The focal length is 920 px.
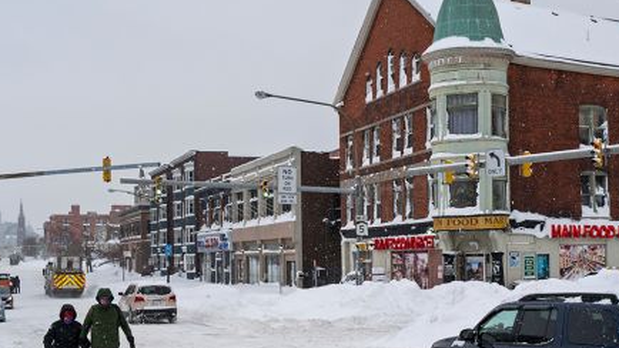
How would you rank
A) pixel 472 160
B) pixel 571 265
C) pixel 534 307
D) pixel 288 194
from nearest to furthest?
pixel 534 307, pixel 472 160, pixel 288 194, pixel 571 265

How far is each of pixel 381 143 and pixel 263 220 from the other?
729 inches

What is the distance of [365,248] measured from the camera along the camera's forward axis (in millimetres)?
53780

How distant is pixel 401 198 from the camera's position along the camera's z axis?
5026 centimetres

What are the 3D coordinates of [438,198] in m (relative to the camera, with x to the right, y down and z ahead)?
(6.37, 1.24, 45.69)

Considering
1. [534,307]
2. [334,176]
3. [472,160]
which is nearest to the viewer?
[534,307]

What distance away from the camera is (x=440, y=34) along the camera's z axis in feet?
148

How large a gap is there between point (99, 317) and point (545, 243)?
3474cm

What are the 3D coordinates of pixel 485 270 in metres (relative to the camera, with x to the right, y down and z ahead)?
(8.48, 4.64, 44.63)

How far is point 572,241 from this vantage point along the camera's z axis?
46885 mm

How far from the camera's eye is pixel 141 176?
155 feet

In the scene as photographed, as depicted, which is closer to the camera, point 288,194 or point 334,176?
point 288,194

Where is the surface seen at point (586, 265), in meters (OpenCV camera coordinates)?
(14.05, 4.67, 47.13)

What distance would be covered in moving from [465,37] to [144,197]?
1840 centimetres

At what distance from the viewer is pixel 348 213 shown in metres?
57.1

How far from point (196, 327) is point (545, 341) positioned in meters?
22.7

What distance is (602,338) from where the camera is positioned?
35.4ft

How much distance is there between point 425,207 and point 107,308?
3399cm

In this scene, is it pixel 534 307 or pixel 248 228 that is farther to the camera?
pixel 248 228

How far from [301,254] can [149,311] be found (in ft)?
89.5

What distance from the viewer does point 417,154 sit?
4804 cm

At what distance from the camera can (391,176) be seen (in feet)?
164
